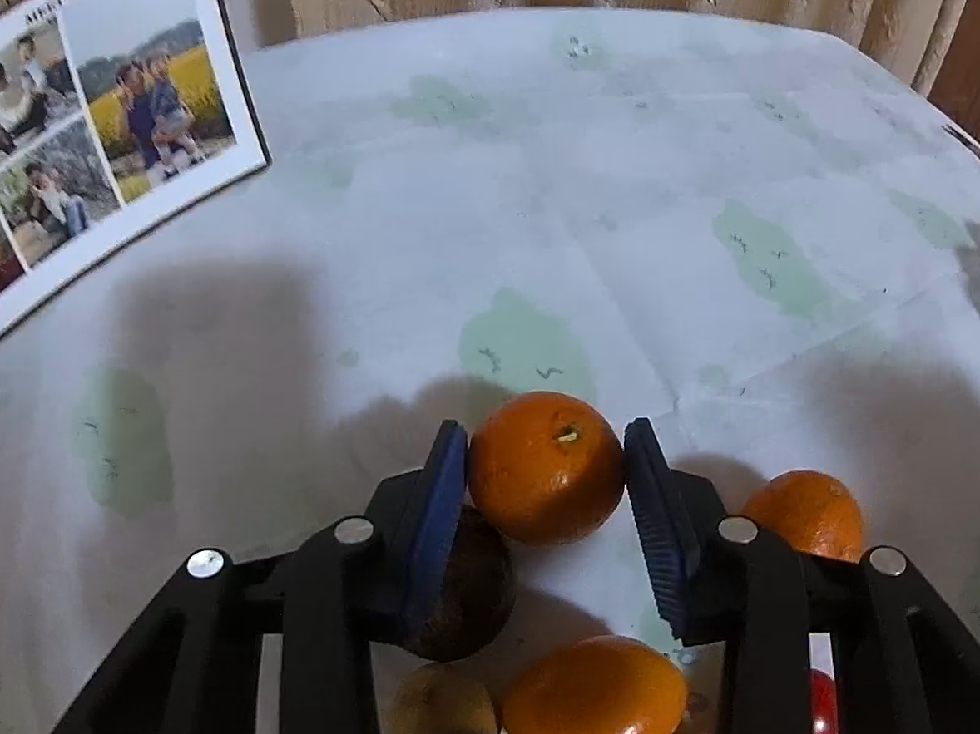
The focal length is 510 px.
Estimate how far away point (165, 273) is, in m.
0.184
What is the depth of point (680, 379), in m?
0.171
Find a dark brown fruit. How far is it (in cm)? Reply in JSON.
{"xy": [467, 601], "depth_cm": 10.1}
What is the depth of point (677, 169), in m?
0.251
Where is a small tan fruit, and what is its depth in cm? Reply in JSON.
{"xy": [444, 714], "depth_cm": 8.4}
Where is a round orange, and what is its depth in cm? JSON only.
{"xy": [546, 473], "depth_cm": 10.9}
